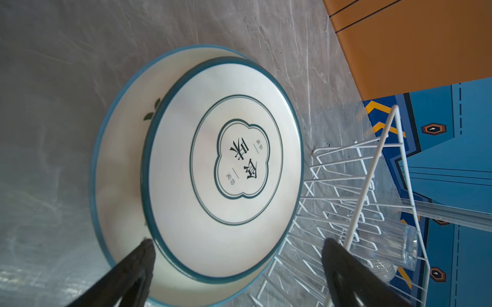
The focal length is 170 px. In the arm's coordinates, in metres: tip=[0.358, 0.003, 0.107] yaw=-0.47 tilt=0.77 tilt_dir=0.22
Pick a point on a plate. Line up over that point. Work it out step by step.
Plate: pixel (223, 158)
Going straight down, the gripper lands at: (196, 217)
Offset right in the image ≈ 0.027 m
Offset up in the image ≈ 0.045 m
Image right, in the arm's axes = (cos(yaw), sin(yaw)) = (cos(-0.47), sin(-0.47)) = (0.892, -0.453)
Image up, in the arm's axes = (-sin(yaw), cos(yaw)) = (0.453, 0.892)
Move = offset right · image right + offset up · image up = 0.027 · (0.892, -0.453) + 0.045 · (0.453, 0.892) = (0.044, 0.028) m
Goal = tip + move = (0.358, 0.003) + (0.044, 0.028) = (0.402, 0.031) m
Length of the move = √(0.044² + 0.028²) = 0.052 m
Lined up to begin with (within 0.02 m)? 0.052 ≥ 0.02, so no
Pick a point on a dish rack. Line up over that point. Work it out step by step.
Dish rack: pixel (335, 191)
Going straight down, the gripper lands at: (196, 217)
Offset right in the image ≈ 0.324 m
Offset up in the image ≈ -0.031 m (measured parallel to the ground, though from here the point appears above the landing spot)
Image right, in the arm's axes = (cos(yaw), sin(yaw)) = (cos(-0.47), sin(-0.47)) = (0.892, -0.453)
Image up, in the arm's axes = (-sin(yaw), cos(yaw)) = (0.453, 0.892)
Move = offset right · image right + offset up · image up = 0.324 · (0.892, -0.453) + (-0.031) · (0.453, 0.892) = (0.275, -0.174) m
Goal = tip + move = (0.358, 0.003) + (0.275, -0.174) = (0.633, -0.171) m
Length of the move = √(0.275² + (-0.174)²) = 0.325 m
Lined up to begin with (within 0.02 m)? 0.325 ≥ 0.02, so no
